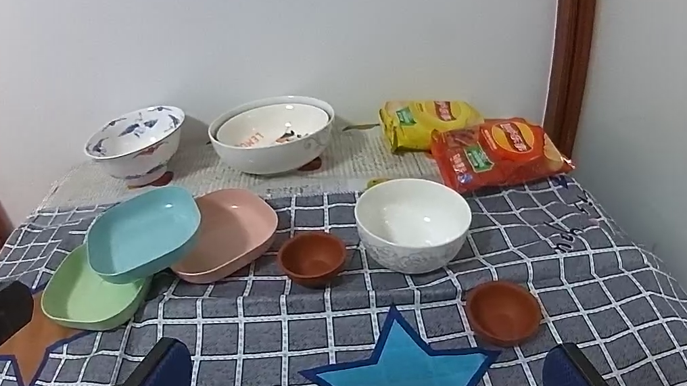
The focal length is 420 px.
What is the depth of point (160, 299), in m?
0.391
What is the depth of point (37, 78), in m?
0.579
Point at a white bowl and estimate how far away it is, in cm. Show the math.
Pixel: (413, 223)
Edge pixels: (358, 226), (469, 226)
Size in pixels = 469 - 358 = 111 px
True size: about 11.7 cm
Depth = focal length * true size / size in pixels = 420 * 11.7 / 111 = 44.3 cm
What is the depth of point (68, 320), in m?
0.348
